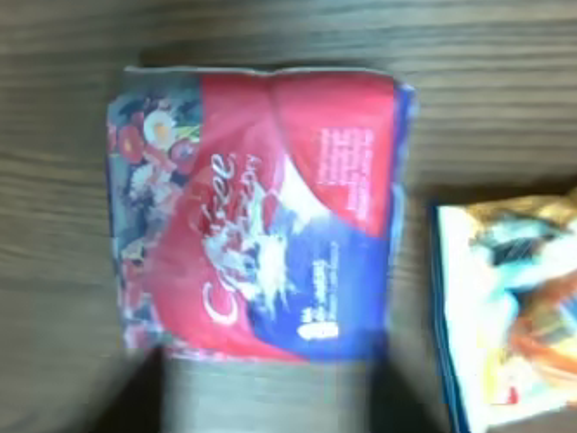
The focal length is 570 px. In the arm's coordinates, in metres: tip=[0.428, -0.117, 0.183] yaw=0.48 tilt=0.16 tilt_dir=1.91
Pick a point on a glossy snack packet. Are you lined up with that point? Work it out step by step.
Glossy snack packet: at (257, 155)
Going straight down, the gripper lands at: (247, 149)
Offset right in the picture ≈ 0.004 m
Offset up in the picture ≈ -0.002 m
Picture right, in the arm's axes = (cos(yaw), sin(yaw)) = (cos(0.48), sin(0.48)) = (0.887, 0.462)
Picture up, in the arm's axes = (-sin(yaw), cos(yaw)) = (-0.462, 0.887)
Move = offset right · picture right + offset up · picture up = 0.004 · (0.887, 0.462) + (-0.002) · (-0.462, 0.887) = (0.004, 0.000) m
New position = tip + move = (0.428, -0.117) + (0.004, 0.000) = (0.432, -0.117) m
Distance to move = √(0.004² + 0.000²) = 0.004 m
Lined up (within 0.02 m)? 0.004 < 0.02, so yes
